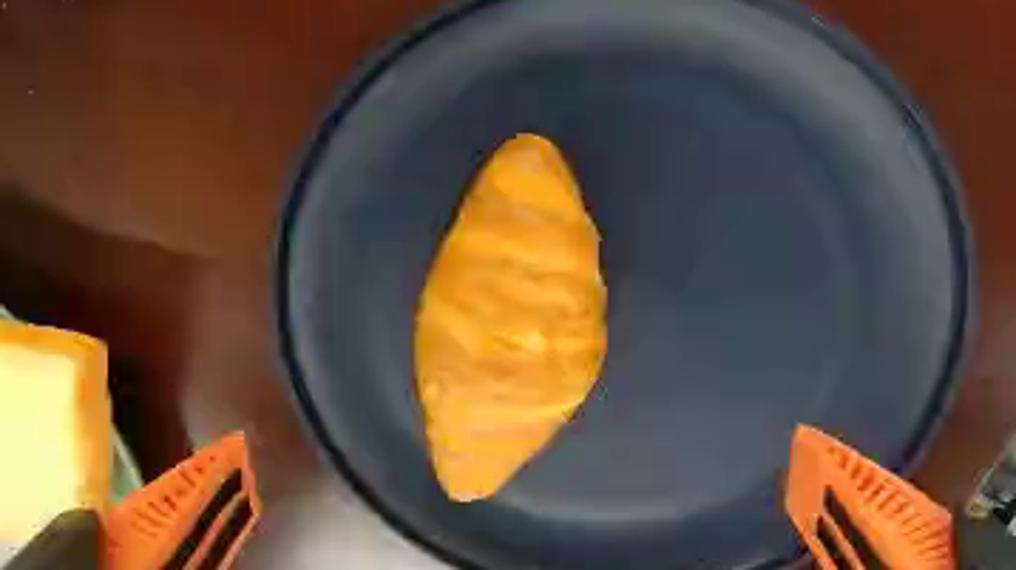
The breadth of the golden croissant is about 0.063 m.
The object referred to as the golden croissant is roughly 0.122 m long.
